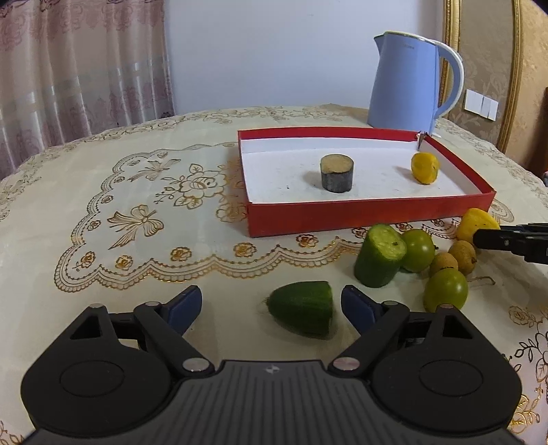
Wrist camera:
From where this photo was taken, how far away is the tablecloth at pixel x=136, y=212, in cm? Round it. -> 25 centimetres
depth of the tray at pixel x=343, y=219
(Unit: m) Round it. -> 0.22 metres
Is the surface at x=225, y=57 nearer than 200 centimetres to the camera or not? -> yes
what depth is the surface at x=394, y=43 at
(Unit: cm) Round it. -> 37 centimetres
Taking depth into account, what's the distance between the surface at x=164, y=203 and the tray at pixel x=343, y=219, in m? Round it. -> 0.18 metres
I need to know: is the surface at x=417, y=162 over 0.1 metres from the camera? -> yes
